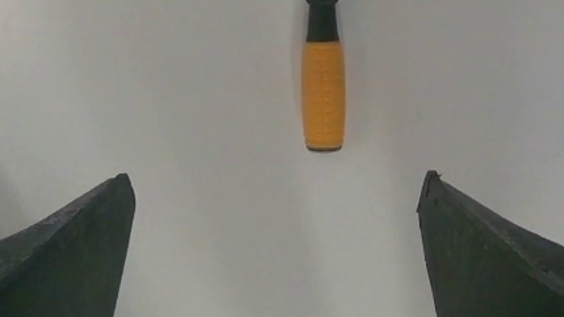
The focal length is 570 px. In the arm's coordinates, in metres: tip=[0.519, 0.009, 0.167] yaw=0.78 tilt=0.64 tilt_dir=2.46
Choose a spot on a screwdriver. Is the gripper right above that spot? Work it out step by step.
Screwdriver: pixel (324, 73)
Spot straight below the gripper: (301, 81)
Error right in the image ≈ 0.012 m
Error up in the image ≈ 0.005 m
Image right, in the arm's axes = (cos(yaw), sin(yaw)) = (cos(0.78), sin(0.78)) = (0.711, 0.703)
Image up, in the arm's axes = (-sin(yaw), cos(yaw)) = (-0.703, 0.711)
Move = error right · image right + error up · image up = 0.012 · (0.711, 0.703) + 0.005 · (-0.703, 0.711) = (0.005, 0.012) m
Goal = tip + move = (0.519, 0.009) + (0.005, 0.012) = (0.524, 0.021) m
Distance to move = √(0.005² + 0.012²) = 0.013 m
Lined up (within 0.02 m)? 0.013 < 0.02, so yes
